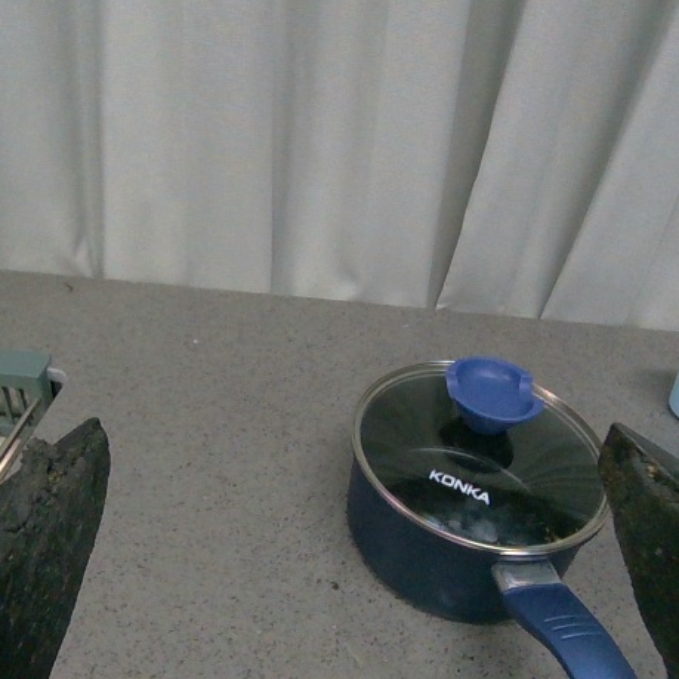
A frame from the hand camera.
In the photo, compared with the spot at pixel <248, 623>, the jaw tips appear higher.
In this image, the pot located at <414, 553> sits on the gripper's right.
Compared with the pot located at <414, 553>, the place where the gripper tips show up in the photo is higher.
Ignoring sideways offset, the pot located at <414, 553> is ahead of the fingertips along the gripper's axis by 6.3 inches.
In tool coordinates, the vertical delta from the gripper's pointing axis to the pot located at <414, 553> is 8.8 inches down.
